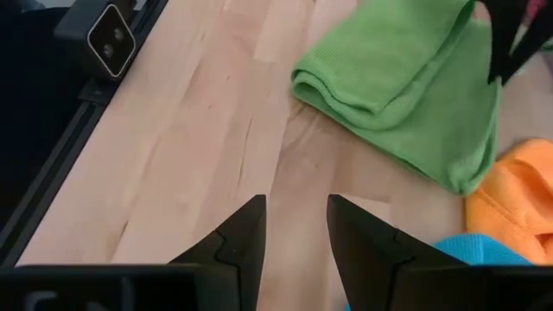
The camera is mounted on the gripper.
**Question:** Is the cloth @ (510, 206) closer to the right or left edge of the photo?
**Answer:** Right.

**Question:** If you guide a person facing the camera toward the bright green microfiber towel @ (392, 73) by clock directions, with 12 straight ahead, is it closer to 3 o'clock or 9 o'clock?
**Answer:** 9 o'clock.

